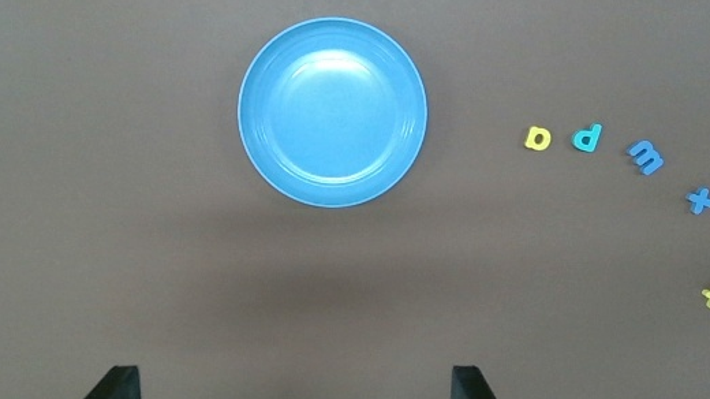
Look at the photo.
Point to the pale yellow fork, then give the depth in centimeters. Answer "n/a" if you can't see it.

n/a

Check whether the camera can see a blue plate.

yes

